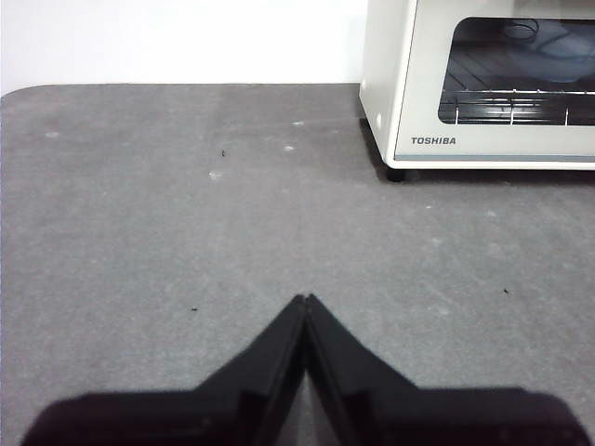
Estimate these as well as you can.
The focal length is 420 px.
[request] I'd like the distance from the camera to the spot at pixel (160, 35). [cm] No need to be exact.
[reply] 64 centimetres
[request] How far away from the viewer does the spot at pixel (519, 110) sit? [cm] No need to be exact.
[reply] 37 centimetres
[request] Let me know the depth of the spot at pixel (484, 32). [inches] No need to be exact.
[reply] 13 inches
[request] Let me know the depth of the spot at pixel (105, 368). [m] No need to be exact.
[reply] 0.24 metres
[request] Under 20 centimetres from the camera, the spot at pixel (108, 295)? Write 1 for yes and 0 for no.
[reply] 0
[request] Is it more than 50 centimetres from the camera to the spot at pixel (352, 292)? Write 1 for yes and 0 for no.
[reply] 0
